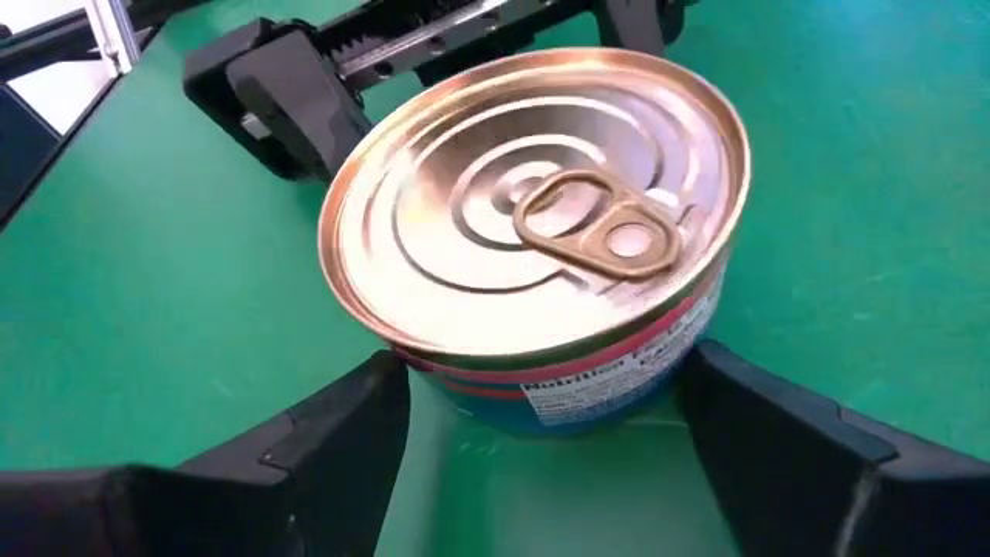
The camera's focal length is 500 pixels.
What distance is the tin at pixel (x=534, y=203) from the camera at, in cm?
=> 9.5
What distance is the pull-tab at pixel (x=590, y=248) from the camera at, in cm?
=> 8.6
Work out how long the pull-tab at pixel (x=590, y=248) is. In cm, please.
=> 3.0
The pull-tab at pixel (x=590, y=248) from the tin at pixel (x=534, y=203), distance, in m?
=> 0.016
